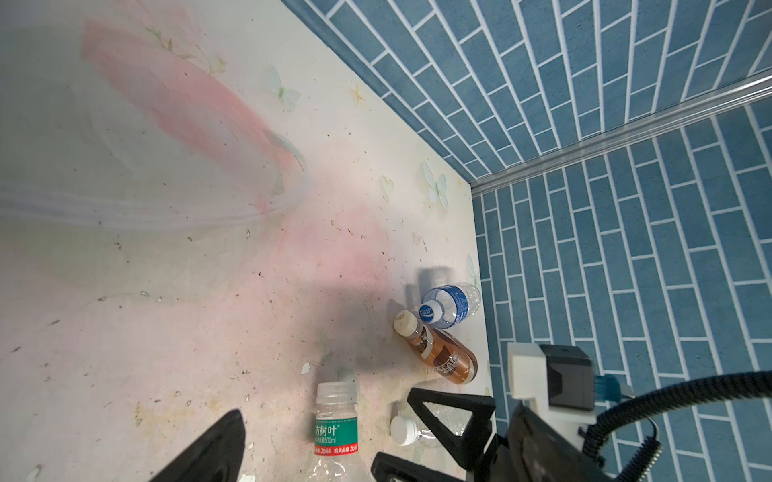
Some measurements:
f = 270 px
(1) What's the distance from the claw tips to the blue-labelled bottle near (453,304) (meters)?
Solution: ~0.356 meters
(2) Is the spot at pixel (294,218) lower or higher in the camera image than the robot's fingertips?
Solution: higher
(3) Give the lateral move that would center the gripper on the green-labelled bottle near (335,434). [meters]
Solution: left by 0.035 meters
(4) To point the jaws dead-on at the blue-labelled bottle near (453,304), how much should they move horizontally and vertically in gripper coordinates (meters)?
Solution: right by 0.128 meters, down by 0.159 meters
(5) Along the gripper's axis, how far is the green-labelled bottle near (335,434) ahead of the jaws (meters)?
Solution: ~0.094 meters
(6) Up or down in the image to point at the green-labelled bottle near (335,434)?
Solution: down
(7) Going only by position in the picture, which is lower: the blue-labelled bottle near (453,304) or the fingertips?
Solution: the fingertips
